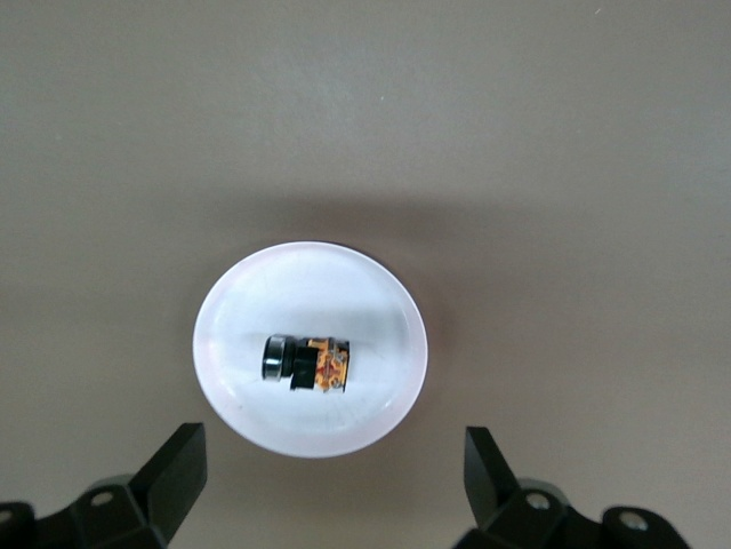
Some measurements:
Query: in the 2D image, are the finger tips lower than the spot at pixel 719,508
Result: No.
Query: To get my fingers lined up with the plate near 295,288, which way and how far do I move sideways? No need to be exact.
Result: Left by 5 centimetres.
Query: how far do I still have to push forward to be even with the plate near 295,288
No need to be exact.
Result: 19 centimetres.
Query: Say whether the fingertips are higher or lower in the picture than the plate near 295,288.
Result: Lower.
